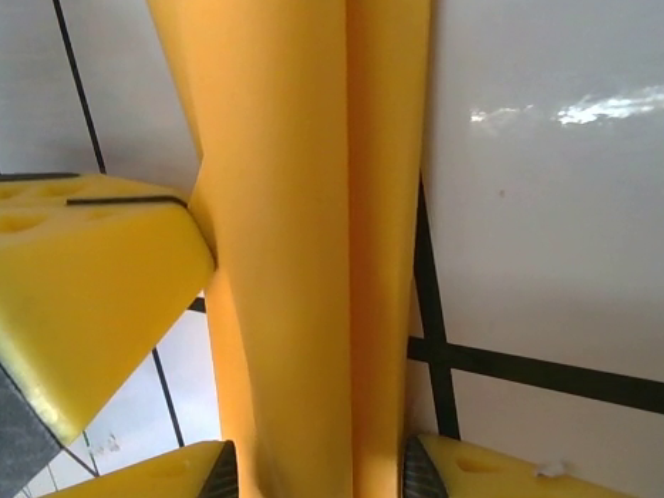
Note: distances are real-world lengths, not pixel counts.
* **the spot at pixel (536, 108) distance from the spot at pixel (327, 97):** 24 millimetres
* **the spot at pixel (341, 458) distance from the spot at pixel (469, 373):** 24 millimetres
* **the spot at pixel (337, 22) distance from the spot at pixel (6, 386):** 68 millimetres
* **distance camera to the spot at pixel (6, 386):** 79 millimetres
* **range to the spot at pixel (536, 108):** 63 millimetres
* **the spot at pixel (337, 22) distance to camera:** 65 millimetres
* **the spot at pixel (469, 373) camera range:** 81 millimetres
